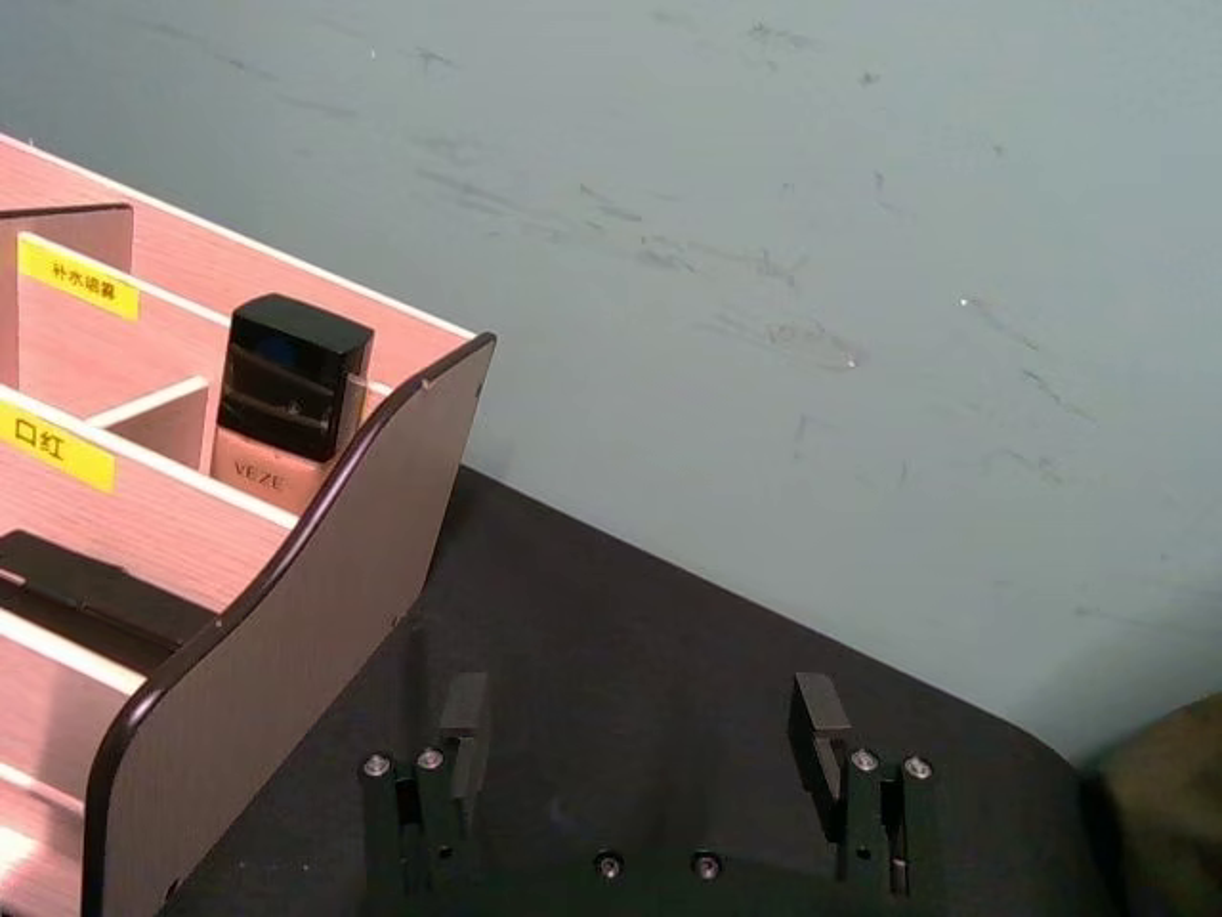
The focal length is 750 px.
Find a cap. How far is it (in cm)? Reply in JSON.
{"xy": [294, 358], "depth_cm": 22.5}
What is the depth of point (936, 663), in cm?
45.8
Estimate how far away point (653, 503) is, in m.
0.471
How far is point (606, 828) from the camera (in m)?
0.284
